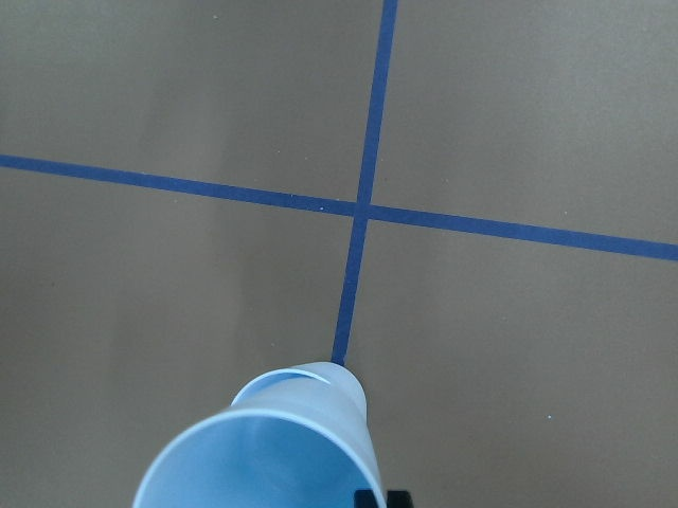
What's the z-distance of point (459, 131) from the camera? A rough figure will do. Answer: Point (459, 131) sits about 33cm away.
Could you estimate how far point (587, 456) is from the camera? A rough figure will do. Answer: 30cm from the camera.
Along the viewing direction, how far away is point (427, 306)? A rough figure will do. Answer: It's roughly 33cm from the lens.
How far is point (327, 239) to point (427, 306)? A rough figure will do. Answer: It's about 8cm.
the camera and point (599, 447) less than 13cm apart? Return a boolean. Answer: false
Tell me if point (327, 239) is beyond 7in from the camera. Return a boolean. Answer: true
